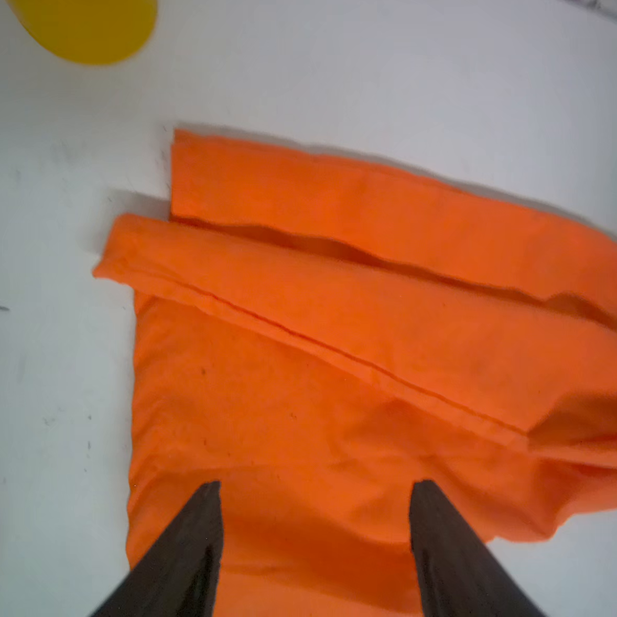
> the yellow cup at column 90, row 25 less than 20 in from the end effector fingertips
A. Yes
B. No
A.
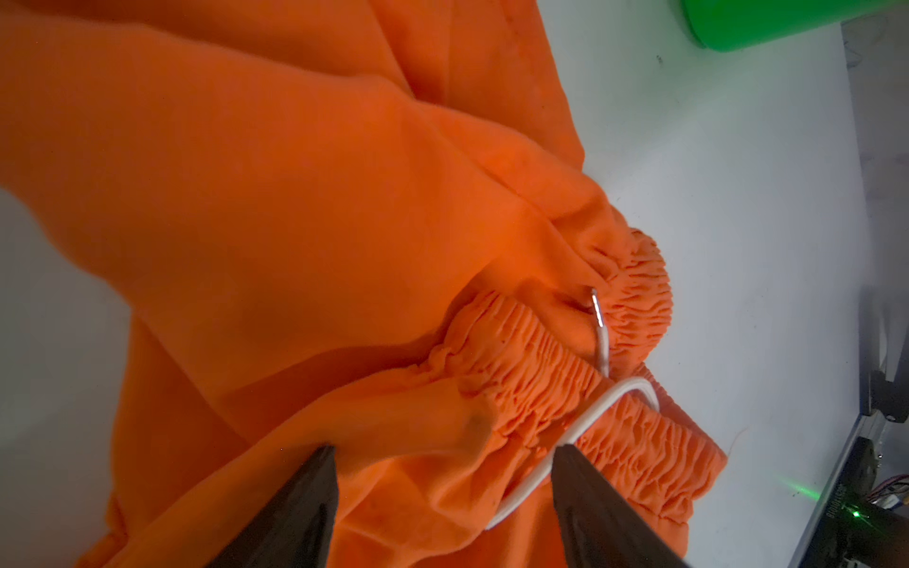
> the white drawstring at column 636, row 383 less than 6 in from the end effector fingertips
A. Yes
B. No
A.
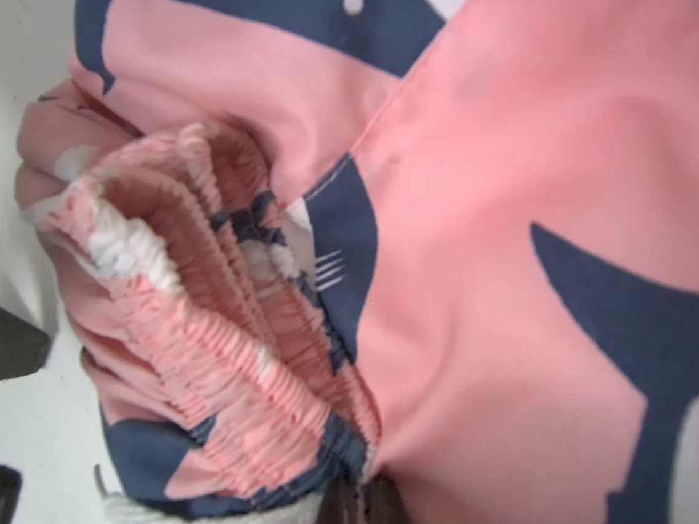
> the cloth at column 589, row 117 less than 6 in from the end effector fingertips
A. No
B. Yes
B.
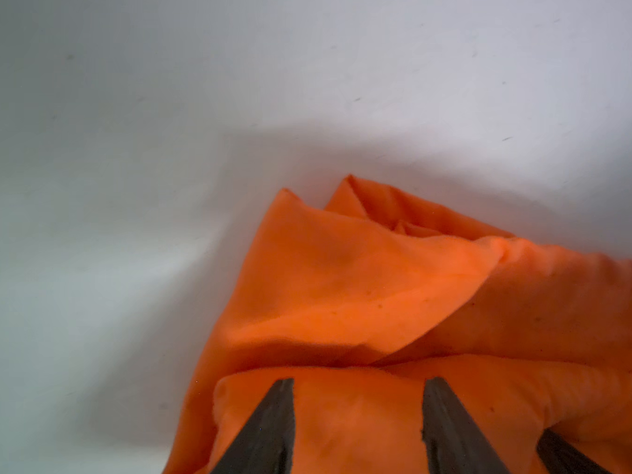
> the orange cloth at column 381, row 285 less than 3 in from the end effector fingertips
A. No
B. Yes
B.
